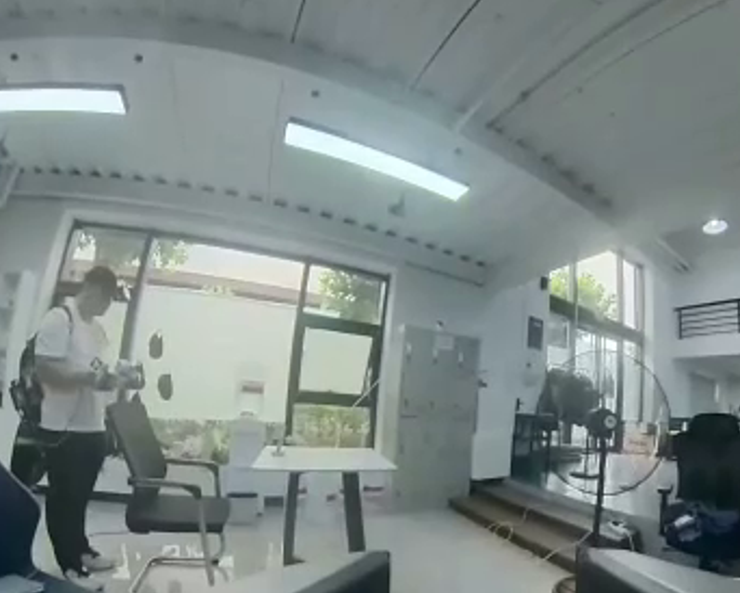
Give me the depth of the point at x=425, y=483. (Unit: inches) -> 120.6 in from the camera.
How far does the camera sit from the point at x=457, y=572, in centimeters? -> The camera is 161.5 cm from the point at x=457, y=572.
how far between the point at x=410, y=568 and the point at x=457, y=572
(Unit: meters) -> 0.333 m
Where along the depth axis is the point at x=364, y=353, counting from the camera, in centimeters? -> 406.8 cm.
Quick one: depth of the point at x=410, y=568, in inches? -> 68.1 in from the camera.
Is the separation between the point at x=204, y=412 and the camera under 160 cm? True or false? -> false
